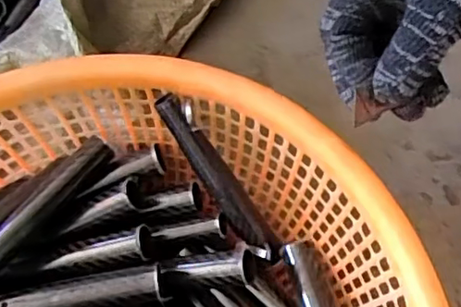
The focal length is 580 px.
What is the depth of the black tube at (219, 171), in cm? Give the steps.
Edge pixels: (160, 97), (272, 256)
True span ≈ 13.5 cm
Span in the image = √((272 - 160)² + (256 - 97)²) = 194 px
Depth = focal length × true span / span in the image = 580 × 13.5 / 194 = 40.4 cm
